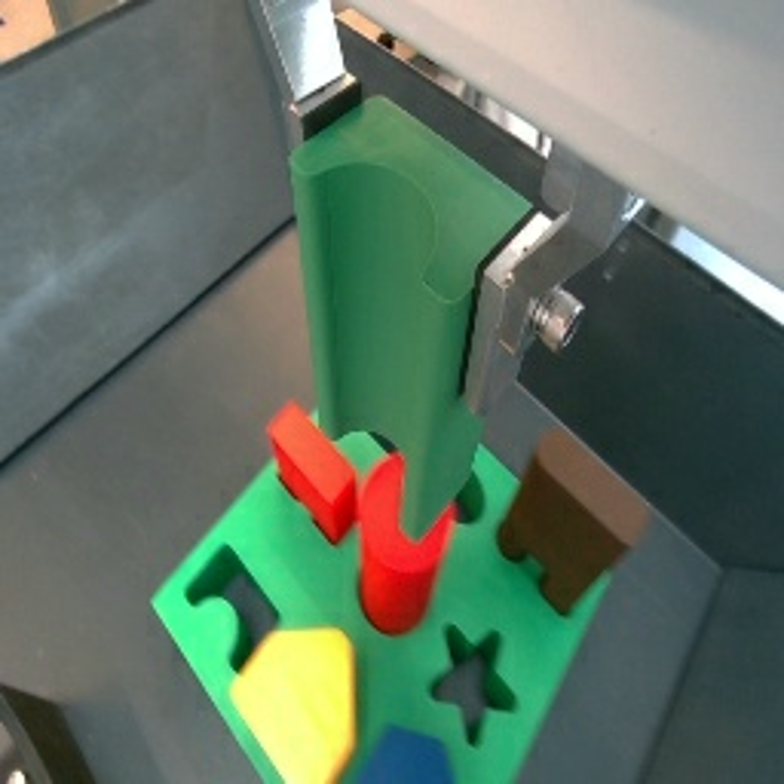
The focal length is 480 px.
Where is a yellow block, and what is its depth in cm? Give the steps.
Location: (295, 693)
Edge pixels: (237, 705), (353, 705)
Apparent span = 353 − 237 = 116 px
Actual span ≈ 6.3 cm
Distance from the camera = focal length × actual span / apparent span = 480 × 6.3 / 116 = 26.1 cm
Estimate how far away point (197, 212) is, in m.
0.497
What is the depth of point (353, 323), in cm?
16.6
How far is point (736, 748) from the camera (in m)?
0.303
